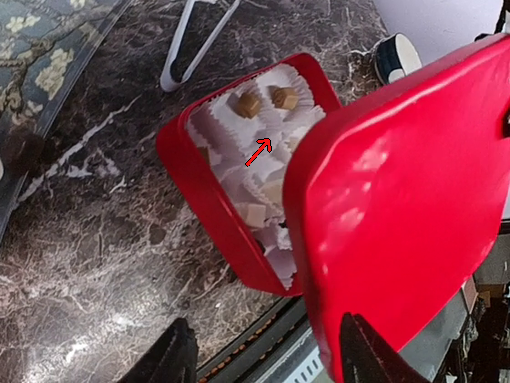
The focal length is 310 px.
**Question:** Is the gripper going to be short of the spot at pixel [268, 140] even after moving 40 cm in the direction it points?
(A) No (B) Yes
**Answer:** A

